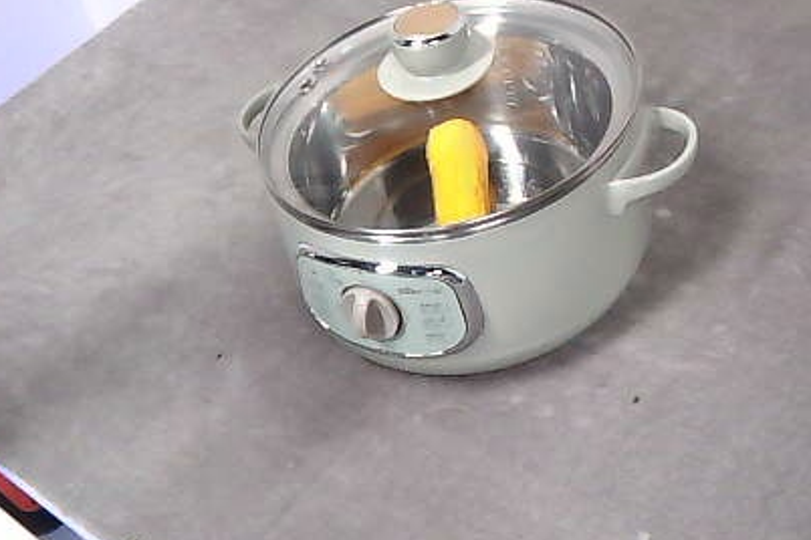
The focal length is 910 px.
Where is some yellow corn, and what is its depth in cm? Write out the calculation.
Position in the image: (454, 150)
Opposite edges: (431, 174), (487, 165)
Size in the image = sqrt((487 - 431)**2 + (174 - 165)**2) = 57 px
Physical size ~ 3.7 cm
Distance from the camera = focal length * physical size / size in the image = 910 * 3.7 / 57 = 59.1 cm
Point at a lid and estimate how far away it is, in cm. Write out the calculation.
Position in the image: (539, 71)
Opposite edges: (263, 162), (637, 69)
Size in the image = sqrt((637 - 263)**2 + (162 - 69)**2) = 385 px
Physical size ~ 23.0 cm
Distance from the camera = focal length * physical size / size in the image = 910 * 23.0 / 385 = 54.4 cm
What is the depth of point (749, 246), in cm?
61.1
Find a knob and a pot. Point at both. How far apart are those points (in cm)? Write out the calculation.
Knob: at (374, 313), depth ~ 52.1 cm
Pot: at (422, 293), depth ~ 50.7 cm
Difference in the image plane ~ 2.9 cm
Depth difference = 52.1 - 50.7 = 1.4 cm
Straight-line distance = sqrt(difference in the image plane**2 + depth difference**2) = sqrt(2.9**2 + 1.4**2) = 3.2 cm
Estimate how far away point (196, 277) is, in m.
0.717
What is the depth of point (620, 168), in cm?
50.6
